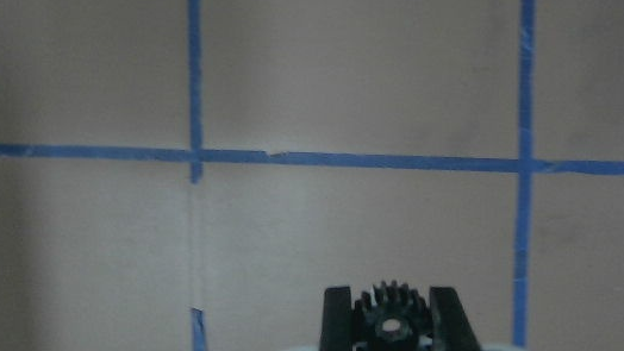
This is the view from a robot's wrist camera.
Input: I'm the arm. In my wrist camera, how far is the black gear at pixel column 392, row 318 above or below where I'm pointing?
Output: Up 0.8 cm
